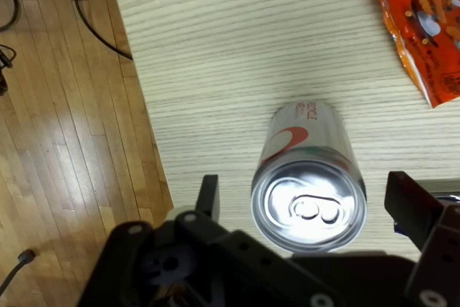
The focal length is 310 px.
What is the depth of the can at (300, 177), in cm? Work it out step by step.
Physical size ≈ 5.0 cm
Opposite edges: (253, 177), (361, 177)
Size in pixels = 361 − 253 = 108 px
Depth = focal length × physical size / size in pixels = 310 × 5.0 / 108 = 14.4 cm
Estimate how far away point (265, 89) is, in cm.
23.4
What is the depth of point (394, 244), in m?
0.268
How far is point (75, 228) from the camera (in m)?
1.387
